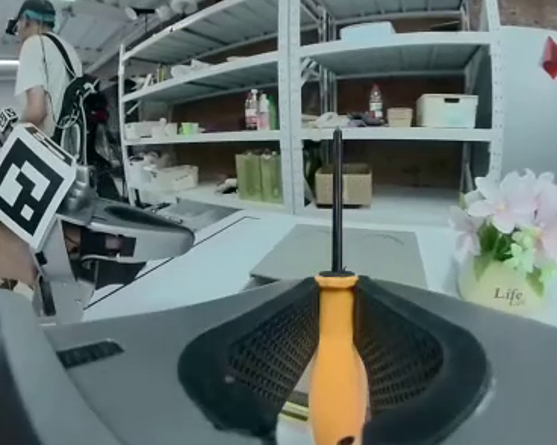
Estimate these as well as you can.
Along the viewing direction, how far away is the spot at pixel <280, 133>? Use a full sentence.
From the lens, the spot at pixel <280, 133> is about 1126 millimetres away.
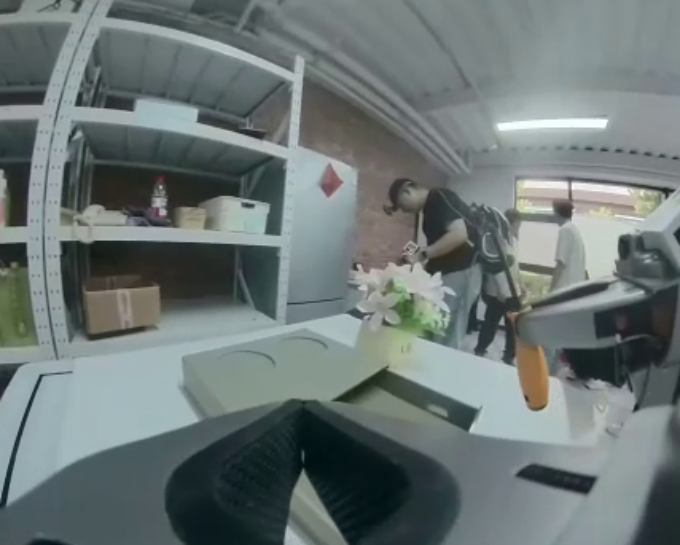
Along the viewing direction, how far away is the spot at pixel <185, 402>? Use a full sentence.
From the lens, the spot at pixel <185, 402> is about 239 millimetres away.
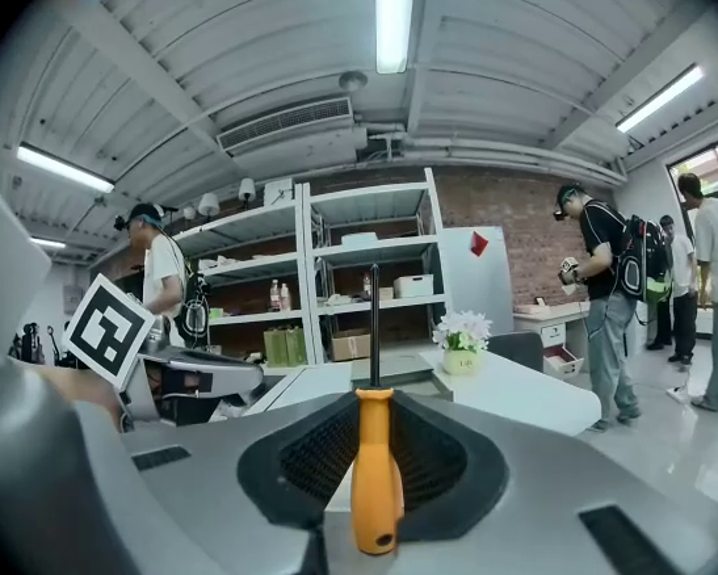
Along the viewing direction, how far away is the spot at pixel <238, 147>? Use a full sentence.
From the lens, the spot at pixel <238, 147> is about 1561 millimetres away.
